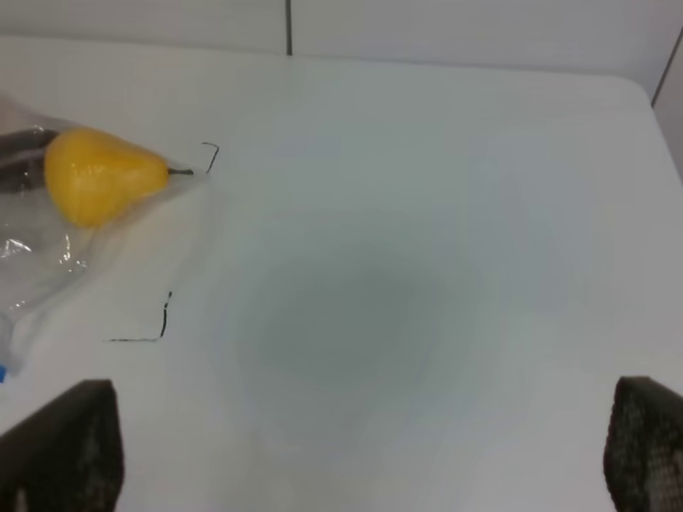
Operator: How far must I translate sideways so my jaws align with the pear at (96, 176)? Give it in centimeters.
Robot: left by 18.9 centimeters
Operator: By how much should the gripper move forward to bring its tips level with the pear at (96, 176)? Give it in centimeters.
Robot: 38.4 centimeters
